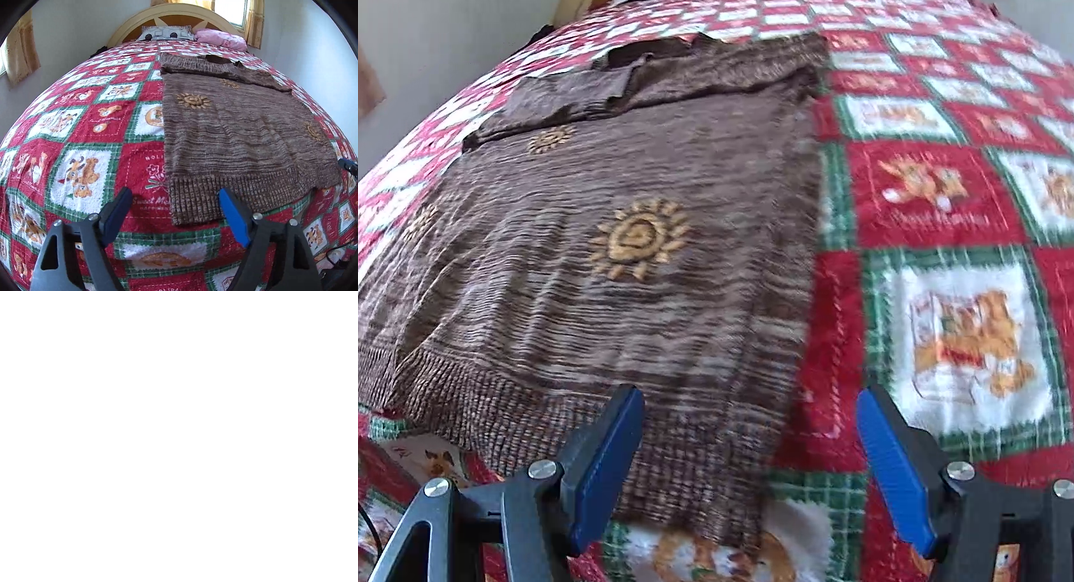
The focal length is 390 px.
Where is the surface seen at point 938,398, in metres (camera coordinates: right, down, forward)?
(0.079, 0.039, 0.121)

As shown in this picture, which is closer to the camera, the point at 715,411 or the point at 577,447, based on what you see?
the point at 577,447

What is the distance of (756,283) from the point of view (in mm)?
158

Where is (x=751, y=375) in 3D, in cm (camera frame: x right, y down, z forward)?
(1.2, 3.0, 13.5)

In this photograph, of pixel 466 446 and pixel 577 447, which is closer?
pixel 577 447

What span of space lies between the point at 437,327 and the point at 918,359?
24.7 centimetres

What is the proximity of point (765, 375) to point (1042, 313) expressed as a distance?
0.126 m

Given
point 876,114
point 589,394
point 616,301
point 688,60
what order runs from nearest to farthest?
point 589,394, point 616,301, point 876,114, point 688,60

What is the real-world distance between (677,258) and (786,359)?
7.1 cm

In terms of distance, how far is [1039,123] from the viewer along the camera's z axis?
0.751ft

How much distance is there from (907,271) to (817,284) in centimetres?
4.0

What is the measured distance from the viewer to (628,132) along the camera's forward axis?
297 millimetres

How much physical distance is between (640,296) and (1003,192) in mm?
200

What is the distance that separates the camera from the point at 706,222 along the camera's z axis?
188mm

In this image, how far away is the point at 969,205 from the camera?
16.8cm

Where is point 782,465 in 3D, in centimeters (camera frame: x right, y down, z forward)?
(2.1, 5.8, 11.9)

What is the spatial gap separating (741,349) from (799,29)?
0.572 metres

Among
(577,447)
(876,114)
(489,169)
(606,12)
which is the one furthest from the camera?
(606,12)

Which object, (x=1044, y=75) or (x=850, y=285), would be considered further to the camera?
(x=1044, y=75)

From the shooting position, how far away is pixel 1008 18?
1.165m

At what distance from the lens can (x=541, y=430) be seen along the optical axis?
0.458 feet

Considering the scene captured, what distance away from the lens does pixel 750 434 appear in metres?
0.123

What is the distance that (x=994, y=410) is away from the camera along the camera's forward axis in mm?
113
